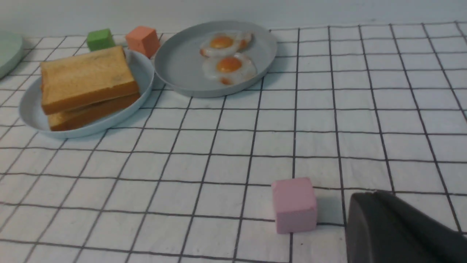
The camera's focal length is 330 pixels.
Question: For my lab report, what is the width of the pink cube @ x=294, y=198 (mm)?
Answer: Around 36 mm, I'd say.

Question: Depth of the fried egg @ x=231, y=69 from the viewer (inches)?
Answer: Around 19.1 in.

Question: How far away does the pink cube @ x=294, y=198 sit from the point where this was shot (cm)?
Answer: It's roughly 28.3 cm from the lens.

